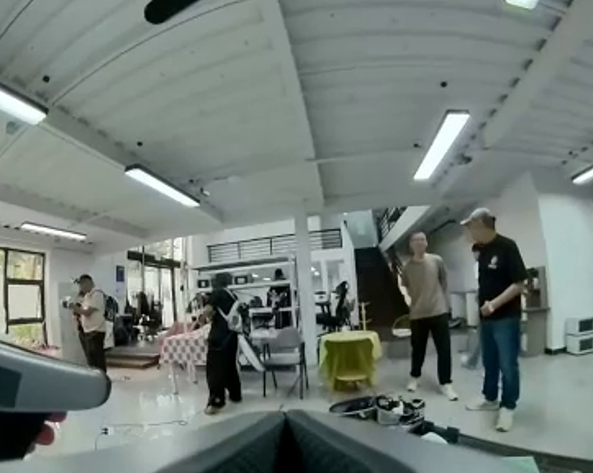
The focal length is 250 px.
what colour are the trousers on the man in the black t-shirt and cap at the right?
They're blue, and look like jeans.
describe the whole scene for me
It's a bright indoor space with a white ribbed ceiling, strip lights and a shiny pale floor. Two men stand on the right, one person in dark clothes is near the middle by some cloth-covered tables, and another with a backpack is over on the left. Behind them are shelves, a staircase and an upper level with a railing, and parts of the gripper show along the bottom and left edge.
Estimate how far the yellow-draped table at (353,360) lies from the surface at (217,77) in the physical scene. I need it in meters. Number only.
2.98
Please identify which of the yellow-draped table at (353,360) and the surface at (156,221) is nearest the camera.
yellow-draped table at (353,360)
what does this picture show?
A wide-angle view from a gripper camera of a large white room with a few people standing around, covered tables, shelves and a staircase at the back.
I'm trying to tell which is farther from the camera, the surface at (77,200) or the surface at (122,92).
surface at (77,200)
Of the two, the surface at (369,239) and the surface at (138,234), which one is farther back?
surface at (369,239)
